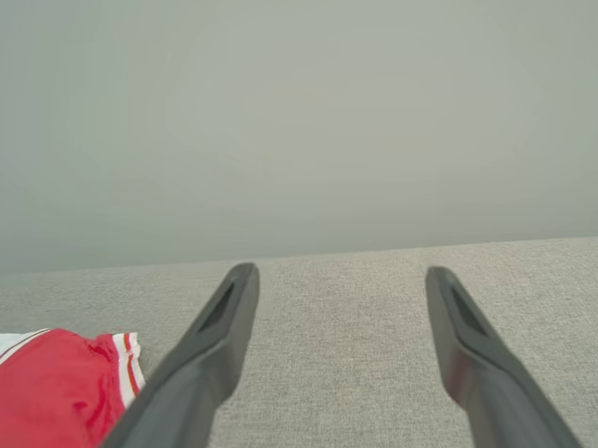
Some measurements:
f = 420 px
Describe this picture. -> Two dark gripper fingers reach over a grey, textured surface in front of a plain pale backdrop, with a piece of red and white fabric at the lower left.
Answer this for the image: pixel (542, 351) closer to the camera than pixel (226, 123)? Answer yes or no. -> Yes.
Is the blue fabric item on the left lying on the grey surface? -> The fabric item on the left is red with white trim, not blue.
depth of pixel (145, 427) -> I'd say 65 mm.
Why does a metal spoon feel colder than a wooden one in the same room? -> Metal conducts heat away from your hand faster than wood does.
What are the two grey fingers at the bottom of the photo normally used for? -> Gripping and picking things up
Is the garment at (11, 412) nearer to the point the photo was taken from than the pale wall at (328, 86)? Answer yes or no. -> Yes.
